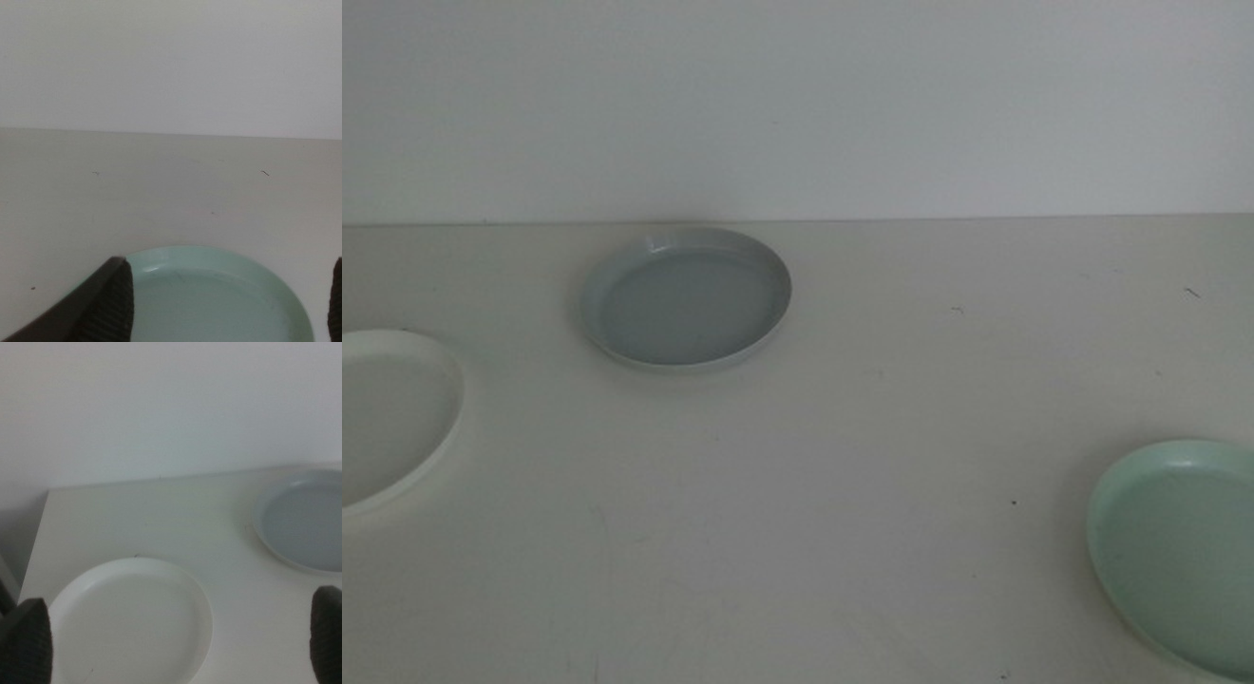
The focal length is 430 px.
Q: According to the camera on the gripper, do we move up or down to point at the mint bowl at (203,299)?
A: Shift down, then it points at the mint bowl at (203,299).
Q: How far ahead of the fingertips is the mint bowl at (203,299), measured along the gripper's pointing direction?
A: Approximately 18.4 cm.
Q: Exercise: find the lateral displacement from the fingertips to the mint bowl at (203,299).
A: For the mint bowl at (203,299): 1.2 cm to the left.
